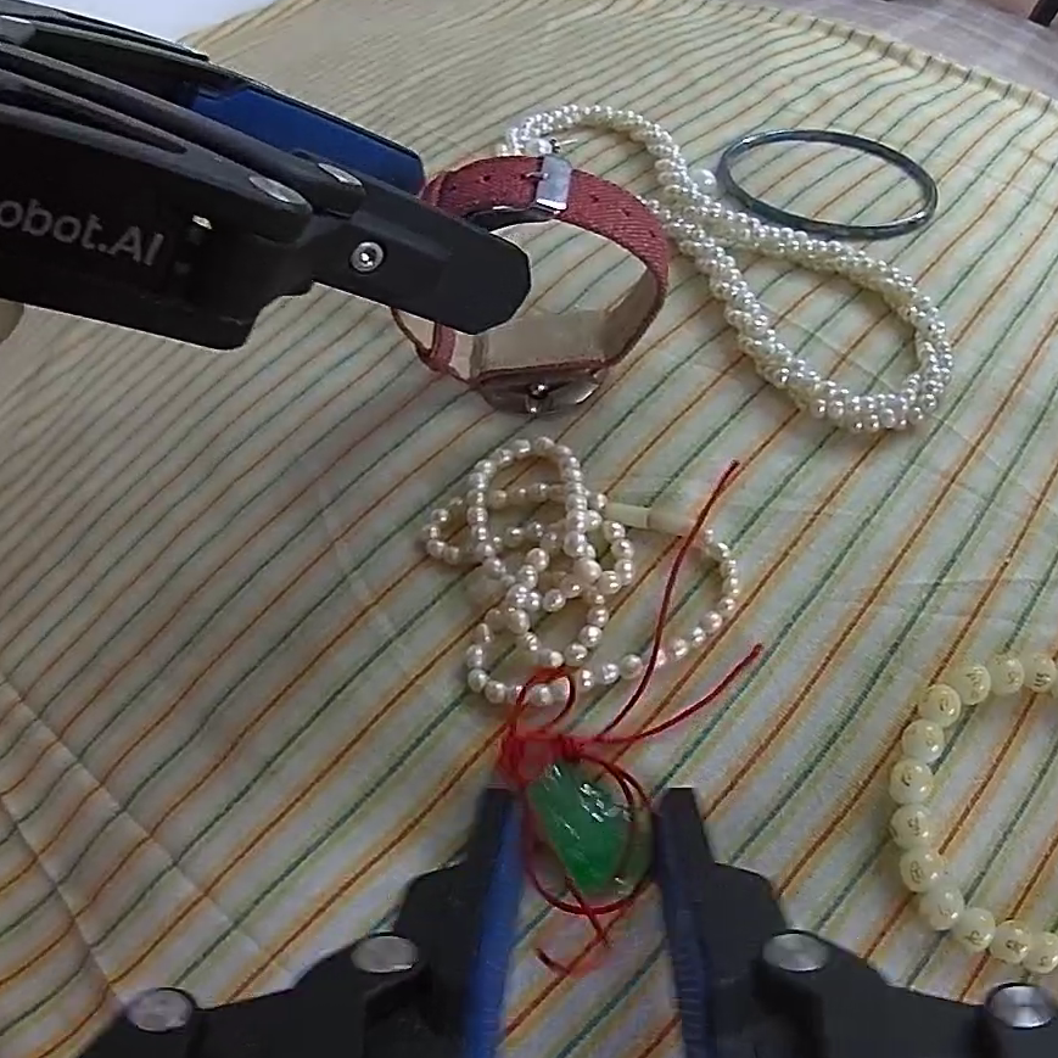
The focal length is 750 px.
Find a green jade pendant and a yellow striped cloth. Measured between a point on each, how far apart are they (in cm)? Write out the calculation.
Green jade pendant: at (587, 828), depth ≈ 12.1 cm
Yellow striped cloth: at (147, 636), depth ≈ 15.0 cm
Gap in the image plane ≈ 10.4 cm
Depth gap = 15.0 − 12.1 = 2.9 cm
Total distance = √(gap in the image plane² + depth gap²) = √(10.4² + 2.9²) = 10.8 cm
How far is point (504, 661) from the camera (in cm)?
13.7
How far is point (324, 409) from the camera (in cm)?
17.2
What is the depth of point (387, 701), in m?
0.137
